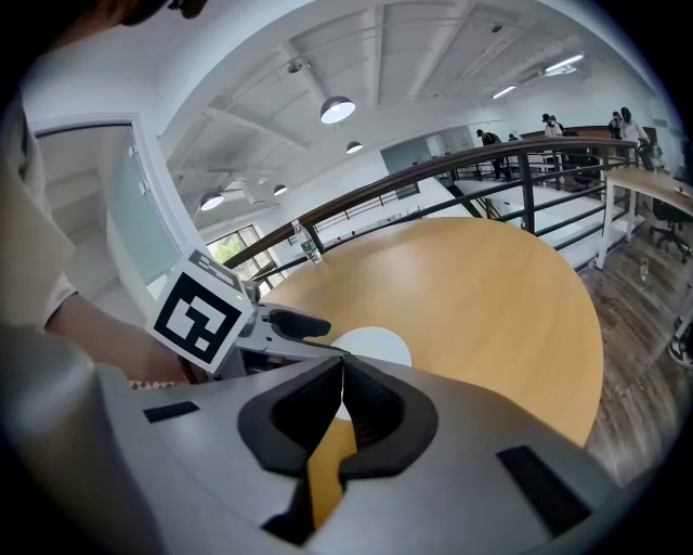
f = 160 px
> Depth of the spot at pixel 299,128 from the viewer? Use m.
3.674m
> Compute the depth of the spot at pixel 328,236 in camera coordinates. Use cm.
584.8cm
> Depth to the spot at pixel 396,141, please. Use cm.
480.4cm
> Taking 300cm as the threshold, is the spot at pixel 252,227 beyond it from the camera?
yes
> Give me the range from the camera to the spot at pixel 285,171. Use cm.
530.9cm
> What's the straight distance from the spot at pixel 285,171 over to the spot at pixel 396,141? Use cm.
422.3cm
